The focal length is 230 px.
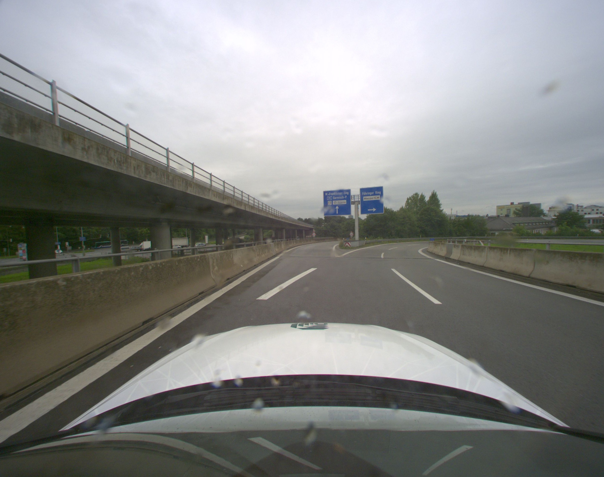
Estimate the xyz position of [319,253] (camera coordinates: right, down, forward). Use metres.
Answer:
(1.25, 1.56, 21.41)

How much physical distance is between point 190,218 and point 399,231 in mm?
45704

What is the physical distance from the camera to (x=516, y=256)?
8.90 metres

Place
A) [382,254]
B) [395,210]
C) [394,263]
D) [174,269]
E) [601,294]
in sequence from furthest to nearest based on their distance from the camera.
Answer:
[395,210] → [382,254] → [394,263] → [601,294] → [174,269]

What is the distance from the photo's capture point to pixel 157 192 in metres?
11.8

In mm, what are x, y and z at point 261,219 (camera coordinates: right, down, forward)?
(-8316, -3113, 41743)

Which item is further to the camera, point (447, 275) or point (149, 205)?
point (149, 205)

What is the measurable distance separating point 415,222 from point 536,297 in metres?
55.6

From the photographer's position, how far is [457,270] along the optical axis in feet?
33.9

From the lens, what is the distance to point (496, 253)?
33.4 ft

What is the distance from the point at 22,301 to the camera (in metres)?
25.6

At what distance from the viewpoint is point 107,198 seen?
1086 centimetres

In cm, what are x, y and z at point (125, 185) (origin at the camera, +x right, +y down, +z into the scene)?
(-774, -220, 967)

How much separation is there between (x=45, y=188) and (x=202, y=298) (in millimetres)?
8071

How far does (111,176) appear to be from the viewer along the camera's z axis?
331 inches

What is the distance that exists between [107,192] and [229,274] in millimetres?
7878

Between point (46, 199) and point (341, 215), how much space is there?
33931 millimetres

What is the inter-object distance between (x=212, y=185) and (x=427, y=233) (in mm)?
58064

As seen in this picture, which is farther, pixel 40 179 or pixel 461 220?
pixel 461 220

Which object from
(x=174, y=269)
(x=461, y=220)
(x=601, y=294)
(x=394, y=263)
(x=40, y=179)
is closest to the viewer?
(x=174, y=269)

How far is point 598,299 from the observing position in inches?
219

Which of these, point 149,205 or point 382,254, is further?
point 382,254

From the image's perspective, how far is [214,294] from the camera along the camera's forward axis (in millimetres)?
6260
